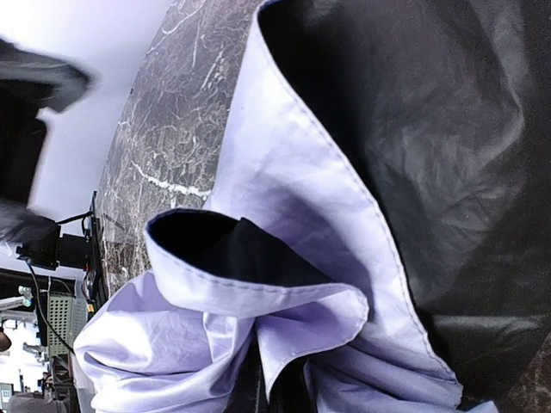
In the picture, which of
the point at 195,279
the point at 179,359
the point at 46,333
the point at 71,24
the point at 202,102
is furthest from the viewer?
the point at 46,333

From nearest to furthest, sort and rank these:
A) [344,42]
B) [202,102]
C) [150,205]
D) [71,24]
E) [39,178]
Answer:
[344,42] < [202,102] < [150,205] < [71,24] < [39,178]

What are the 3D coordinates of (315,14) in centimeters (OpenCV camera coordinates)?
(2.7, -10.8, 13.9)

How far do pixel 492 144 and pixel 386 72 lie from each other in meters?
0.053

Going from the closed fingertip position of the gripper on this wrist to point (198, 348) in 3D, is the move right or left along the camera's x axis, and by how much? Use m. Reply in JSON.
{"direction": "left", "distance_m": 0.024}

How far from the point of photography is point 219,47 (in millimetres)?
234

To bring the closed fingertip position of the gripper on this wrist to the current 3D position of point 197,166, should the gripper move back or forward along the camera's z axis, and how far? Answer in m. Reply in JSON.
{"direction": "forward", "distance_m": 0.115}

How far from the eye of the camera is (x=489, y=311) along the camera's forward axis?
0.063 m

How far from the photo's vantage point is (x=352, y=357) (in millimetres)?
85

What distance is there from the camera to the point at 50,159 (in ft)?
1.808

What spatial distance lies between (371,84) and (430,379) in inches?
4.30

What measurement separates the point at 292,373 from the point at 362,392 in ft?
0.077

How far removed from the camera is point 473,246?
0.071 meters

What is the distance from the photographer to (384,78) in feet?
0.343

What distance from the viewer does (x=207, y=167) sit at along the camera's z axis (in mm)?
197

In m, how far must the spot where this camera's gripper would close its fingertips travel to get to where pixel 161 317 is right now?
0.041

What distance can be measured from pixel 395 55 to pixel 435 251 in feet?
0.257

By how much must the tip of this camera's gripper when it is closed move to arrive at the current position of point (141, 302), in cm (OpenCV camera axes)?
(-5.3, -1.2, 1.8)

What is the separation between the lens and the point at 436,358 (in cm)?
6.9

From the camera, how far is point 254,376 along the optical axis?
7.2 cm

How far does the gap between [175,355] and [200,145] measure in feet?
0.517

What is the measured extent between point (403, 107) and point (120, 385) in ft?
0.502

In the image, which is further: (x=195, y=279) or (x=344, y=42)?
(x=344, y=42)

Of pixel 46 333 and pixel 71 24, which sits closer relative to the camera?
pixel 71 24

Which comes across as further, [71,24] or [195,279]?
[71,24]

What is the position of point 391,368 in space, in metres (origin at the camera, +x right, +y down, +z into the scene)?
(0.038, 0.050, 0.076)

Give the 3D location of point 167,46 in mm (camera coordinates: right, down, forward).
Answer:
(-156, -251, 395)
